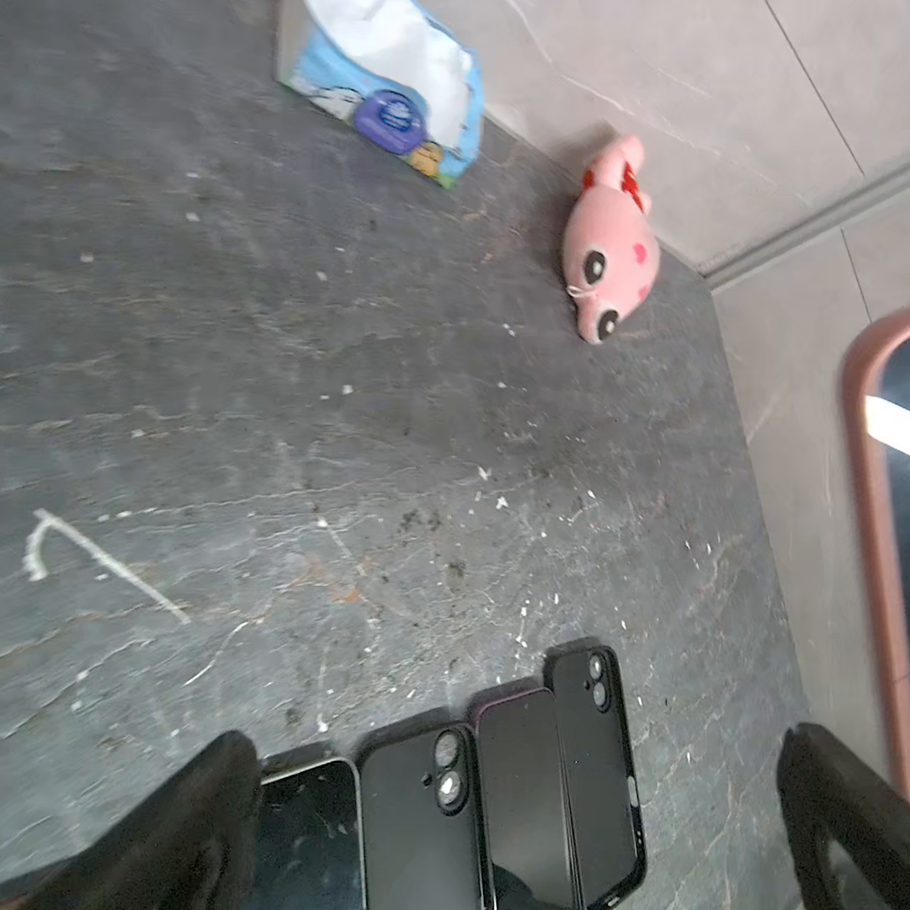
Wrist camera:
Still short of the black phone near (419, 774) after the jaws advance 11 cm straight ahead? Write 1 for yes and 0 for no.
1
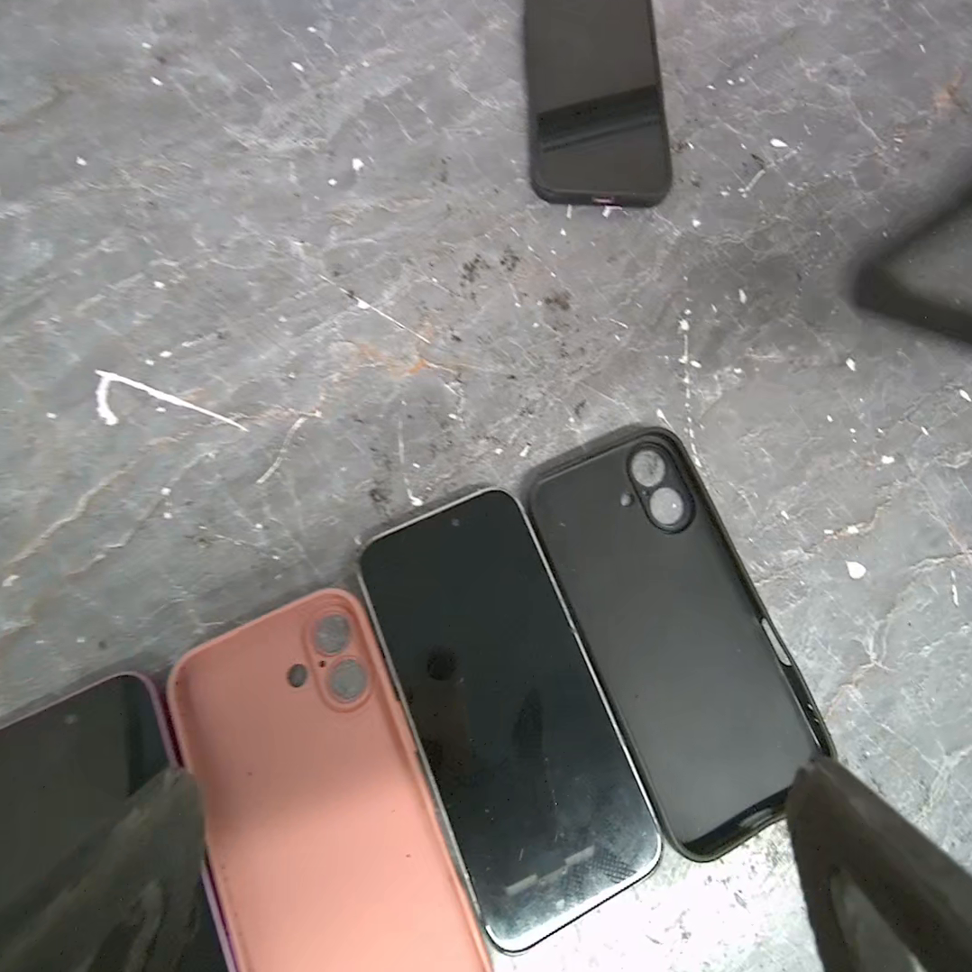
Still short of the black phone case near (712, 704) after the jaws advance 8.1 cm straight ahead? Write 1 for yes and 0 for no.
1
